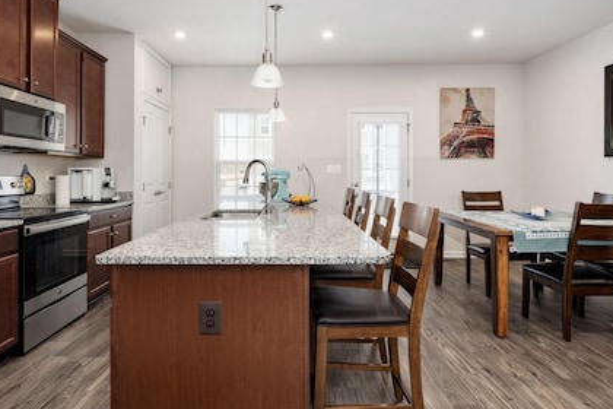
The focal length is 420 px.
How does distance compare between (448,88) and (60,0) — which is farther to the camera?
(448,88)

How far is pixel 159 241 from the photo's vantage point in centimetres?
161

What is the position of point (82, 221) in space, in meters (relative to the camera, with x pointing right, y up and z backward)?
(-1.69, -0.12, -3.16)

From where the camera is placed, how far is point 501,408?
209cm

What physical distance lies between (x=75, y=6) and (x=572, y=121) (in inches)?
200

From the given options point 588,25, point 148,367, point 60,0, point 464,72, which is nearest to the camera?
point 148,367

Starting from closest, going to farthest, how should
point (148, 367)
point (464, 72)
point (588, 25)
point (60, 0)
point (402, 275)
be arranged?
point (148, 367)
point (402, 275)
point (60, 0)
point (588, 25)
point (464, 72)

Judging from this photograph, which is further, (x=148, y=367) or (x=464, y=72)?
(x=464, y=72)

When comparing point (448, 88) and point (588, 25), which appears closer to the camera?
point (588, 25)

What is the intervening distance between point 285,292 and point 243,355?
0.81 feet

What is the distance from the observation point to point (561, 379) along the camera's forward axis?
2.38 meters

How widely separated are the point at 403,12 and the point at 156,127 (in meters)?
3.01

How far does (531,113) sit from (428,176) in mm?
1506

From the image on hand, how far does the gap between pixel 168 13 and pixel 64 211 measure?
75.9 inches

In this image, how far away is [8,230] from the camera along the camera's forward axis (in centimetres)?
240

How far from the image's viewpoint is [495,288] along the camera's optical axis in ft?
9.72

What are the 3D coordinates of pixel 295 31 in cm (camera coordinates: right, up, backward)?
(-11, 175, -413)

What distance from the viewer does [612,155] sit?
4.04m

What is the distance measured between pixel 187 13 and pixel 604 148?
4143 mm

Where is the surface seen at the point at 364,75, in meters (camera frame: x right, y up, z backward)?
(0.76, 1.73, -5.52)

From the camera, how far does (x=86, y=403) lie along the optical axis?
209 cm

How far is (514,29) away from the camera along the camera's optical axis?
417 cm

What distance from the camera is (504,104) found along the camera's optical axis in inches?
219
